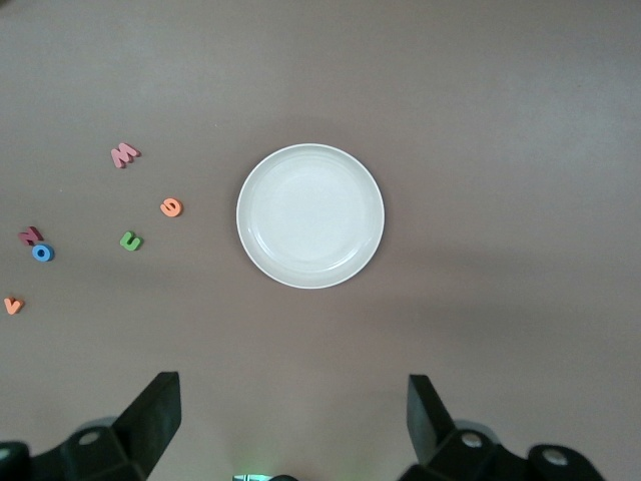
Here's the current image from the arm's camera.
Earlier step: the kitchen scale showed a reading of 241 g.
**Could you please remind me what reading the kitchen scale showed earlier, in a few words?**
It showed 241 g.

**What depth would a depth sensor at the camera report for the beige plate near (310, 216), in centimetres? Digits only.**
53.9

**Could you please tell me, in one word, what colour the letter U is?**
Green

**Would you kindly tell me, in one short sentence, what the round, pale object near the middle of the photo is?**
It is a plate.

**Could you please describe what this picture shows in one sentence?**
A round white plate sits on a plain grey-brown surface with several small colourful letters scattered to its left, and black gripper parts show along the bottom edge.

